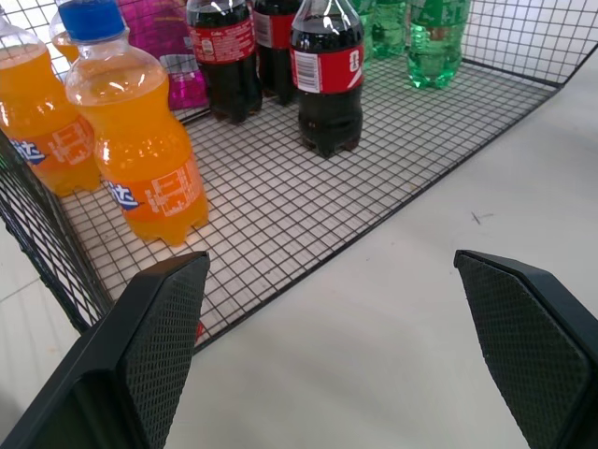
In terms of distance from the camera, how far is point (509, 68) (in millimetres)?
442

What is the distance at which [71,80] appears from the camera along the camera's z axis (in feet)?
0.686

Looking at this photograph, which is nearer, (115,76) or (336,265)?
(115,76)

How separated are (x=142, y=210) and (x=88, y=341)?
211mm

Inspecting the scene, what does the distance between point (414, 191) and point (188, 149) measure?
0.182 meters

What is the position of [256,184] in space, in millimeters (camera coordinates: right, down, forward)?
(-37, -39, 330)

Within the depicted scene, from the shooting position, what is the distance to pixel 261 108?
0.427m

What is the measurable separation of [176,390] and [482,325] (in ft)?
0.244

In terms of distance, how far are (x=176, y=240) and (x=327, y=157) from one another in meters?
0.160

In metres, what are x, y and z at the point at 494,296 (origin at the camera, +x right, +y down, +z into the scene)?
(0.046, 0.016, 0.085)

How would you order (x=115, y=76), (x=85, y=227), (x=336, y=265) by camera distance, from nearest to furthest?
(x=115, y=76)
(x=336, y=265)
(x=85, y=227)

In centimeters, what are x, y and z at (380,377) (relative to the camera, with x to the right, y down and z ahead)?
(4.5, 8.1, 19.8)

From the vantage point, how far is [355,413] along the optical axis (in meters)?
0.186

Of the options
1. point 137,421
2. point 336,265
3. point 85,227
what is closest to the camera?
point 137,421

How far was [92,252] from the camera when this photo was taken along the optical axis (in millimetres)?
286

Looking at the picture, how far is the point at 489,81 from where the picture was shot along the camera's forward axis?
430 millimetres

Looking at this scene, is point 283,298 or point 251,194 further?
point 251,194

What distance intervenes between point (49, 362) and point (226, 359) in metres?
0.111

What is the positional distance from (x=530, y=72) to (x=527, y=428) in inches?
19.03

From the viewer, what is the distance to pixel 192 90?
0.424 m

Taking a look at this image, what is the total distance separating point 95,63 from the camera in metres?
0.204

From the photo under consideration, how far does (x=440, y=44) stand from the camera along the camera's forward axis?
386mm
